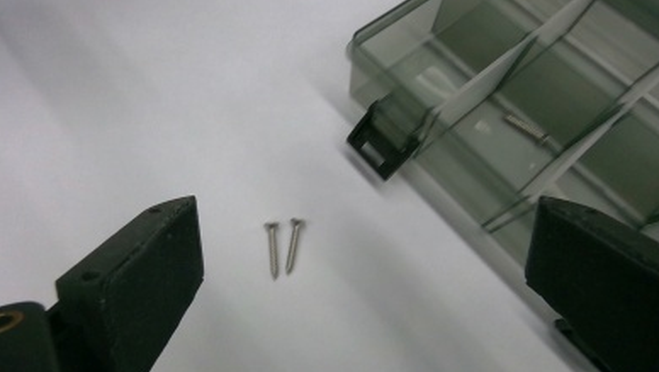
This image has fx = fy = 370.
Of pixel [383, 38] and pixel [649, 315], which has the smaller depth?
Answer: pixel [649, 315]
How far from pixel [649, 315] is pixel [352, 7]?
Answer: ~20.6 centimeters
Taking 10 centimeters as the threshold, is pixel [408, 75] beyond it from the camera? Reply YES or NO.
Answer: YES
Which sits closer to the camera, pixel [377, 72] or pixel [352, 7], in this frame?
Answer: pixel [377, 72]
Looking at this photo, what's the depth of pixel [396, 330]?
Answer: ~15.2 centimeters
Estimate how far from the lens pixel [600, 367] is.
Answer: ~14.7 centimeters
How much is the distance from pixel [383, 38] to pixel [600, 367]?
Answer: ~16.7 centimeters
